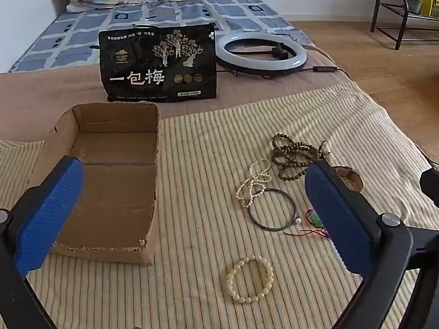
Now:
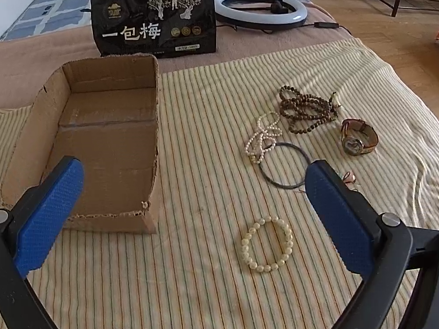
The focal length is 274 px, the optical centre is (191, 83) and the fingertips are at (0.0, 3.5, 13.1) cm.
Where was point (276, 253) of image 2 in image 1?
[257, 287]
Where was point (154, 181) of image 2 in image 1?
[152, 220]
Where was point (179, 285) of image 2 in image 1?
[169, 310]
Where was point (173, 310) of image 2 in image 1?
out of view
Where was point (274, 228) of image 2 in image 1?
[257, 265]
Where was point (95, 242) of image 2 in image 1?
[97, 270]
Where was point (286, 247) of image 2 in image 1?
[266, 283]
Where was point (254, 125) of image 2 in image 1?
[246, 171]
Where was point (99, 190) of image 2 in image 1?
[102, 224]
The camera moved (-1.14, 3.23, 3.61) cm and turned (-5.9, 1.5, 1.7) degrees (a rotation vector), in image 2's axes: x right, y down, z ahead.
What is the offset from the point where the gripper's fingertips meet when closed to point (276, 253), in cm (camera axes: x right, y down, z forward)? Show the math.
In image 1: (257, 287)
Lens distortion: too large to triangulate
Depth ≈ 23.5 cm
Right of the camera ≈ 8.8 cm
Down from the camera ≈ 17.8 cm
From the fingertips = (right, down, depth) - fingertips = (8.8, 17.8, 23.5) - (0.0, 3.5, 13.1) = (8.8, 14.3, 10.4) cm
Between the fingers? no
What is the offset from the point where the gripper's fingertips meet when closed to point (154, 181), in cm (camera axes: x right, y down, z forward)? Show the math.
In image 1: (152, 220)
Lens distortion: too large to triangulate
Depth ≈ 24.1 cm
Right of the camera ≈ -3.5 cm
Down from the camera ≈ 9.2 cm
From the fingertips = (right, down, depth) - fingertips = (-3.5, 9.2, 24.1) - (0.0, 3.5, 13.1) = (-3.5, 5.7, 11.0) cm
Between the fingers? no
